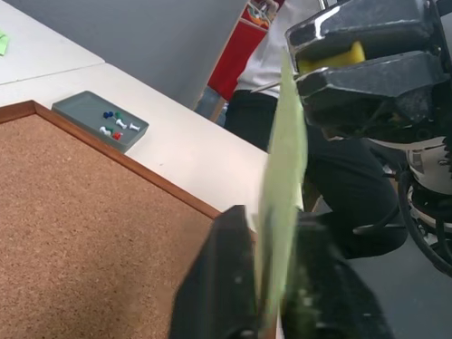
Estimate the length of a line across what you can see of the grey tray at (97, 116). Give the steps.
Actual size: about 9.6 cm
Edges: (65, 98), (138, 139)
Size in the image = sqrt((138 - 65)^2 + (139 - 98)^2) = 84 px
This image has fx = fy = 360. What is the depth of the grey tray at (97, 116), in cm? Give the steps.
Depth = focal length * actual size / size in the image = 360 * 9.6 / 84 = 41.1 cm
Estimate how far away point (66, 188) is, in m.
0.274
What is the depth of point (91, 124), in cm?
39.0
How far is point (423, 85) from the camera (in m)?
0.101
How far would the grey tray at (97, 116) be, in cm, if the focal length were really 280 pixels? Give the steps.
Depth = focal length * actual size / size in the image = 280 * 9.6 / 84 = 32.0 cm
